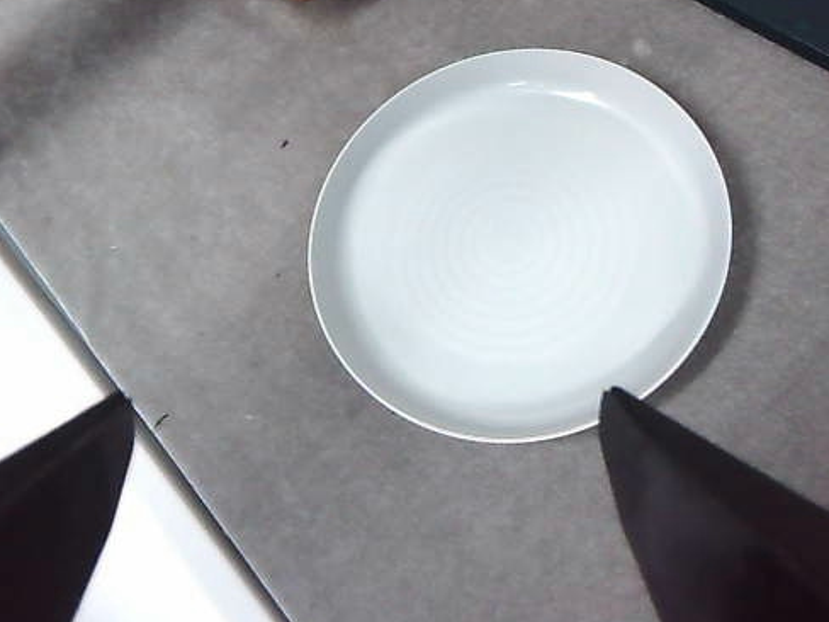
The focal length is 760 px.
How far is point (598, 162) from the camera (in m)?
0.349
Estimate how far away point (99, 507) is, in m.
0.109
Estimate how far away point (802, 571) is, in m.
0.074
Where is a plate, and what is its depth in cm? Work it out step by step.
Position in the image: (520, 233)
Edges: (334, 348), (705, 139)
Span in the image = sqrt((705 - 334)^2 + (348 - 139)^2) = 426 px
Actual span ≈ 18.3 cm
Depth = focal length * actual span / span in the image = 760 * 18.3 / 426 = 32.6 cm
